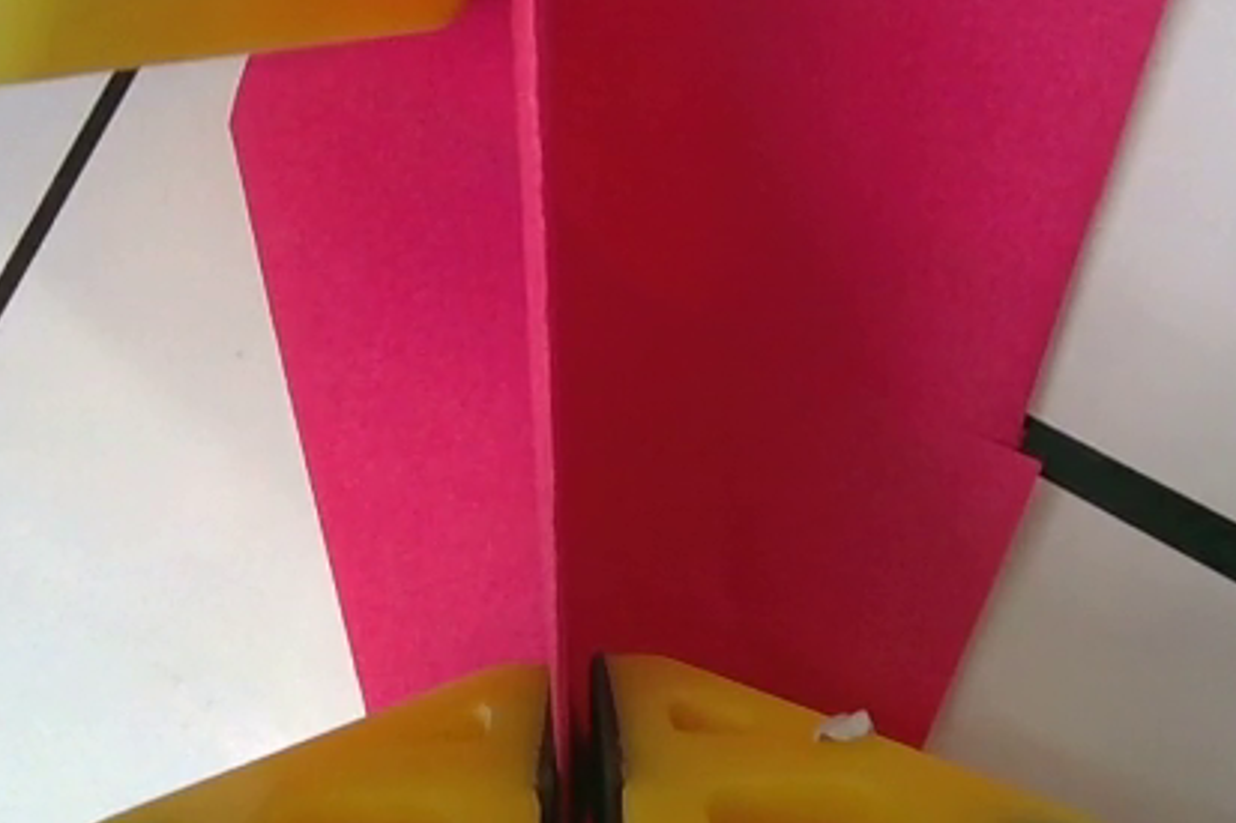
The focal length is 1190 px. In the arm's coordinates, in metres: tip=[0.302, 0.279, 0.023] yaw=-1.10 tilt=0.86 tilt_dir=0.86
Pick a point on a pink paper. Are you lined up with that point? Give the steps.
Pink paper: at (665, 297)
Where the gripper would land, going straight down: (636, 718)
Offset right in the picture ≈ 0.006 m
Offset up in the picture ≈ 0.036 m
Picture right, in the arm's axes = (cos(yaw), sin(yaw)) = (cos(-1.10), sin(-1.10)) = (0.454, -0.891)
Picture up, in the arm's axes = (-sin(yaw), cos(yaw)) = (0.891, 0.454)
Move = offset right * picture right + offset up * picture up = 0.006 * (0.454, -0.891) + 0.036 * (0.891, 0.454) = (0.035, 0.011) m
Target = tip + move = (0.302, 0.279) + (0.035, 0.011) = (0.337, 0.290) m
Length of the move = sqrt(0.035^2 + 0.011^2) = 0.037 m
Lined up (within 0.02 m)? 0.037 >= 0.02, so no
